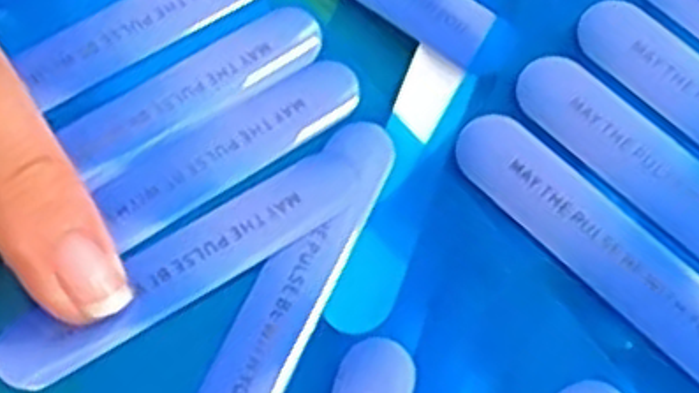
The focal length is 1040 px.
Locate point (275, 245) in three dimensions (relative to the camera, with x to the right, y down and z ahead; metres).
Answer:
(-0.010, 0.007, 0.141)

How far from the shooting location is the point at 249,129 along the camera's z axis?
148 mm

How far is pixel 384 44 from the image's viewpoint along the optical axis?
0.15 meters

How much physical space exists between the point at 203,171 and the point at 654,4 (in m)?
0.07

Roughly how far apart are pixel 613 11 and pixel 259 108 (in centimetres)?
5.1

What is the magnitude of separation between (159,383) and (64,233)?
2.2cm

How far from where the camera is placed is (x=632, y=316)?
4.98 inches

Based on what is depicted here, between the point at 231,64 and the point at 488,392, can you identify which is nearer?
the point at 488,392

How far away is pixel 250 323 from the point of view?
13.7 cm

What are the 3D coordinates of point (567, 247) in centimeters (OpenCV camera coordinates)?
(2.8, 0.7, 13.2)

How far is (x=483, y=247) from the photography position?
13.6cm

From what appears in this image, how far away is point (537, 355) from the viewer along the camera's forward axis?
0.13 meters

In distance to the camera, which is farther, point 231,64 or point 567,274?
point 231,64

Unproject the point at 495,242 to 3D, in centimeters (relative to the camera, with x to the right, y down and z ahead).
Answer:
(1.9, 0.6, 13.6)

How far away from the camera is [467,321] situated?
133 millimetres

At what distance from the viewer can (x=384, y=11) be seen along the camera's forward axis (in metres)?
0.16

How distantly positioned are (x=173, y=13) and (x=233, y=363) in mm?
54

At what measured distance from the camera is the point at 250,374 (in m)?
0.13

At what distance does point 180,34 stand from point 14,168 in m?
0.03
